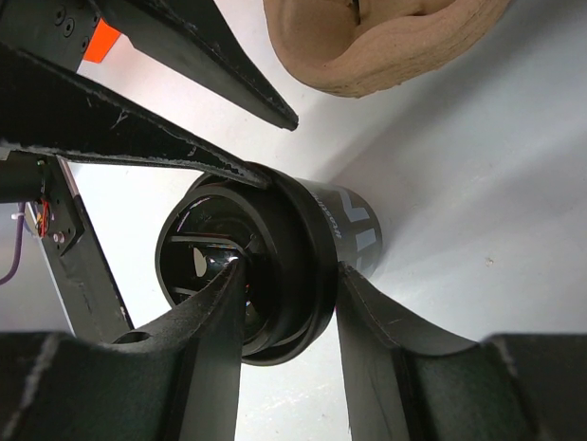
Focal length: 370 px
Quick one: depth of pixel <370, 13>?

It's 189mm away.

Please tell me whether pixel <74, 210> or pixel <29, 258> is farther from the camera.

Pixel <29, 258> is further.

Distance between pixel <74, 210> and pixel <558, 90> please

Somewhere around 459mm.

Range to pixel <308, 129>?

It's about 243mm away.

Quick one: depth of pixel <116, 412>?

I'd say 44mm.

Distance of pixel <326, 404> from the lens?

Close to 256mm.

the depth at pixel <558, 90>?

Estimated at 165mm.

